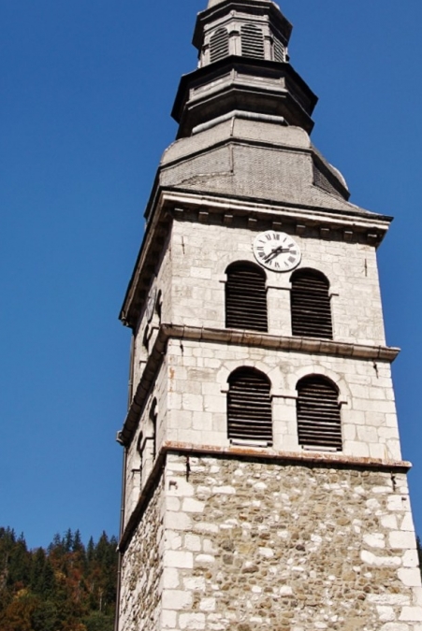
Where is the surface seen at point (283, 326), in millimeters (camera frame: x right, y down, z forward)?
(1632, 249, 22516)

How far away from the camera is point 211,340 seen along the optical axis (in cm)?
2177

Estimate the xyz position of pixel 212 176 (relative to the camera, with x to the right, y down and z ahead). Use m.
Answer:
(0.04, -3.52, 25.29)

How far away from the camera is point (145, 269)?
1018 inches

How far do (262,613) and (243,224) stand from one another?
927 cm

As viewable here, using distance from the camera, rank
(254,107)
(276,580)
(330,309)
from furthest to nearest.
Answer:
(254,107), (330,309), (276,580)

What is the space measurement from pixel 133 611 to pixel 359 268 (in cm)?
933

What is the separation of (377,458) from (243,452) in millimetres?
2881

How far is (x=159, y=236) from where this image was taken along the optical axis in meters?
24.8

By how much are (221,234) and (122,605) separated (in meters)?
8.87

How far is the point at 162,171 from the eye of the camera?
1057 inches

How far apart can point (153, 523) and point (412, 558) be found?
17.0ft

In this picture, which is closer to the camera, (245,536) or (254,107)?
(245,536)

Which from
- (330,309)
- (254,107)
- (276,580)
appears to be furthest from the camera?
(254,107)

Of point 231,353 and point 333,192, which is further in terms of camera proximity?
point 333,192

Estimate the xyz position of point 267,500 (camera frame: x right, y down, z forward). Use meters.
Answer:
(1.10, 3.61, 19.87)

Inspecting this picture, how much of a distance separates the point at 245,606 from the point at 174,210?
9.42 metres

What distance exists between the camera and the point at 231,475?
20037 millimetres

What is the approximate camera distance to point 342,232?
24.5 m

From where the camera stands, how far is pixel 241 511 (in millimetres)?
19642

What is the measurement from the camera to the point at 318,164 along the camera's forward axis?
27300mm

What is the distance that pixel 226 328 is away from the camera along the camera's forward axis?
22.1 meters

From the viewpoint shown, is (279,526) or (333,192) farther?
(333,192)
